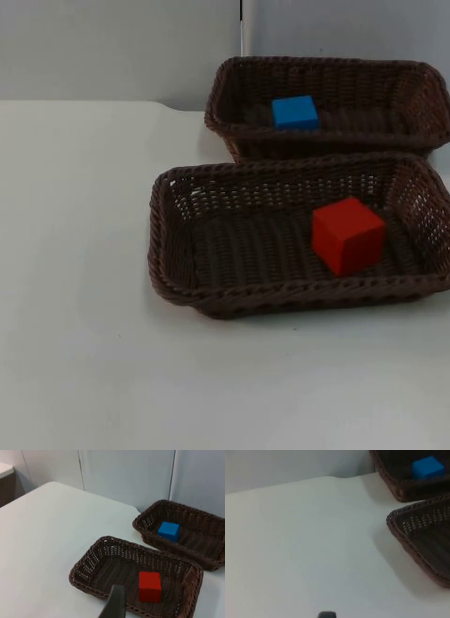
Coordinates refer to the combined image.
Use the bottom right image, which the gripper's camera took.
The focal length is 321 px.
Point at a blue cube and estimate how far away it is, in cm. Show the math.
Pixel: (428, 466)
Edge pixels: (412, 471), (442, 464)
Size in pixels = √((442 - 412)² + (471 - 464)²) = 31 px
True size ≈ 6.3 cm
Depth = focal length × true size / size in pixels = 321 × 6.3 / 31 = 65.2 cm
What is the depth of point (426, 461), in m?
0.703
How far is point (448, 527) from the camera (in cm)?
62.6
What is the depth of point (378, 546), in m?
0.617
